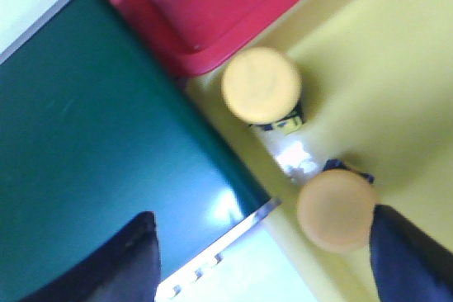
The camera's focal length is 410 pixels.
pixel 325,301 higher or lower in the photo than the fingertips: lower
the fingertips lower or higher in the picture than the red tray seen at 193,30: lower
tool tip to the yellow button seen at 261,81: 95 millimetres
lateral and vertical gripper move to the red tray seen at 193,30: 51 millimetres left; 36 millimetres up
